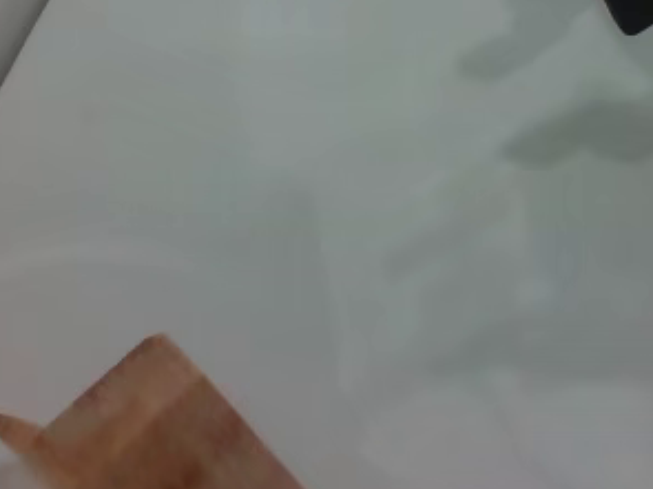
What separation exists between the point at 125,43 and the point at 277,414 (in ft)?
0.492

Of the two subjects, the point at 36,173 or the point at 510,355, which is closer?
the point at 510,355

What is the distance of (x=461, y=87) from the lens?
0.424 meters

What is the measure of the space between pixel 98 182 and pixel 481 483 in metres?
0.161

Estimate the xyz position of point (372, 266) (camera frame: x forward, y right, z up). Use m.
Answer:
(0.404, 0.014, -0.007)

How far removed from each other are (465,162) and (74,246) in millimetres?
127

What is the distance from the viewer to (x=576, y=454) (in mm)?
365

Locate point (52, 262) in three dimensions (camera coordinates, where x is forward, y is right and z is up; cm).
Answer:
(43.1, -8.6, -0.5)

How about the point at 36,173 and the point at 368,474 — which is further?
the point at 36,173

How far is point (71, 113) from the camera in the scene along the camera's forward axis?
17.98 inches

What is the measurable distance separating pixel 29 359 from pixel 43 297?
21mm

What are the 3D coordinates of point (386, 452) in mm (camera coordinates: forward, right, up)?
(377, 17, -57)

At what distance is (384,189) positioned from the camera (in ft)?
1.361

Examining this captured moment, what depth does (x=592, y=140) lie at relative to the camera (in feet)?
1.329

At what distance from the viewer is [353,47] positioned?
0.441 m

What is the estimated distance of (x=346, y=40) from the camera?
1.452 feet

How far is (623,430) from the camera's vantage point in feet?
1.196

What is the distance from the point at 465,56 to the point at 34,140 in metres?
0.147

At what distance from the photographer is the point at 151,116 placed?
0.448 meters

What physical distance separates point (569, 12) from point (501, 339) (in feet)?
0.375
